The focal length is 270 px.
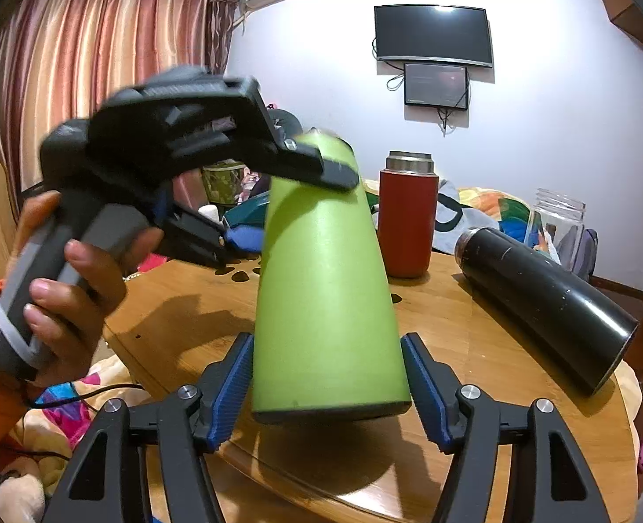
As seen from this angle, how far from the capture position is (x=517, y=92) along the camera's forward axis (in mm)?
1086

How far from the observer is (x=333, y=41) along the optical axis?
1.471 m

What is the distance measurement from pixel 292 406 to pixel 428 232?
0.230 metres

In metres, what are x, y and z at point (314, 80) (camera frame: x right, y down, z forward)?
(-0.056, -1.327, 1.678)

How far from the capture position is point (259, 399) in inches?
3.22

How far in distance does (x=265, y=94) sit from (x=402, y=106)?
1.112 meters

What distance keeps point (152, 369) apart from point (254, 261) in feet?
0.613

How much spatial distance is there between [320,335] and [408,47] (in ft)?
6.119

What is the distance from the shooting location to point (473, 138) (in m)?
1.380

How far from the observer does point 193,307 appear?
22.8 cm

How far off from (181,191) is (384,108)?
1.505 meters

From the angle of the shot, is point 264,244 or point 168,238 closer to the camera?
point 264,244

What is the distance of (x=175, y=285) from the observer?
26.6 cm

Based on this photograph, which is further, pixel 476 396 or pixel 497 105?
pixel 497 105

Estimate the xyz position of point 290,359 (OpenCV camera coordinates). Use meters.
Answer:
(-0.010, 0.031, 0.084)

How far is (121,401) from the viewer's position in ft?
0.200

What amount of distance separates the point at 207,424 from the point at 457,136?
5.995 ft

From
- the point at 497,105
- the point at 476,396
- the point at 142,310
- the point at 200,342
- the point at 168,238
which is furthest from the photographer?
the point at 497,105

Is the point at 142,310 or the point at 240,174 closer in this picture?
the point at 142,310

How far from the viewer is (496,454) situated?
4.4 centimetres

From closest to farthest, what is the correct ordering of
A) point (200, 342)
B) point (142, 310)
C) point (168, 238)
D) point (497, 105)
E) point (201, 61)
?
1. point (168, 238)
2. point (200, 342)
3. point (142, 310)
4. point (497, 105)
5. point (201, 61)

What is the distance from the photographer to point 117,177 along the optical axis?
0.097 meters

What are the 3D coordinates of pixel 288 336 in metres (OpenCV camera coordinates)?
(-0.011, 0.025, 0.089)
